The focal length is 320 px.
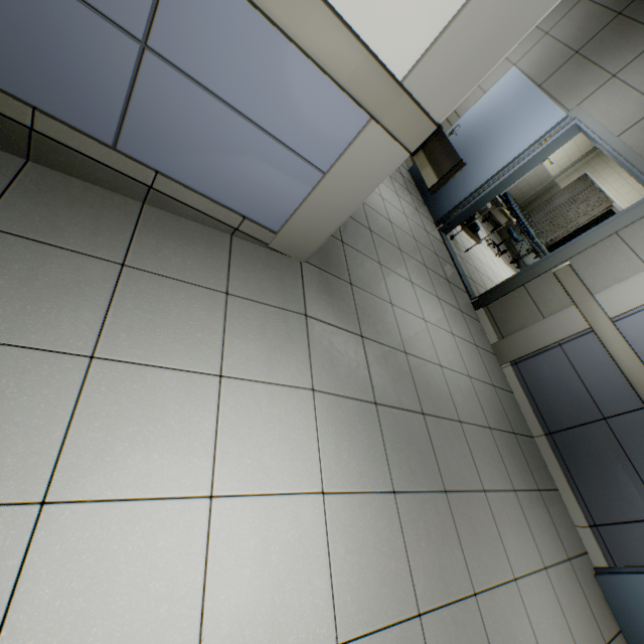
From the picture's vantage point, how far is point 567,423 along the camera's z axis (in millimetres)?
3268

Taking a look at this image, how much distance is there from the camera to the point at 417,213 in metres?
5.02

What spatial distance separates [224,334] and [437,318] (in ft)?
8.03

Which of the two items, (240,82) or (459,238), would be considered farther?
(459,238)

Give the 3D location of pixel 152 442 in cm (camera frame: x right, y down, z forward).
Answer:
(-64, 45, 121)

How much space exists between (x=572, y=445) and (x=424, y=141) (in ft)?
10.8

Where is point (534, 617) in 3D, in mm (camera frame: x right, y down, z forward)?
(1302, 1807, 1970)

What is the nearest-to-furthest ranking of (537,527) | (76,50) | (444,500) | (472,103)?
(76,50)
(444,500)
(537,527)
(472,103)

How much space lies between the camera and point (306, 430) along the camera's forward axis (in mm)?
1594

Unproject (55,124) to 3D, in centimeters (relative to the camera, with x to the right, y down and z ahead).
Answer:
(-120, -89, 145)

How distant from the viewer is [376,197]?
4141 mm

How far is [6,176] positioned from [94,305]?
76 centimetres

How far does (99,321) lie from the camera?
1.34 meters

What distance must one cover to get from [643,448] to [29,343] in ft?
14.2

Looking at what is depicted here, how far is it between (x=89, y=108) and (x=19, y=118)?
30 cm

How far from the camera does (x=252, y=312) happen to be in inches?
71.2

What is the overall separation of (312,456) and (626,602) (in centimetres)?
300

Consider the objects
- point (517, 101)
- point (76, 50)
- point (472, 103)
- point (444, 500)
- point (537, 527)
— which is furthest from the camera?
point (472, 103)

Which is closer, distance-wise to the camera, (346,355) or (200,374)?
(200,374)

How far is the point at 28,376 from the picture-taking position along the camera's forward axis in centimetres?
112

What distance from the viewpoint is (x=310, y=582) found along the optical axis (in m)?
1.25

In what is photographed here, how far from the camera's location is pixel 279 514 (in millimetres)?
1316
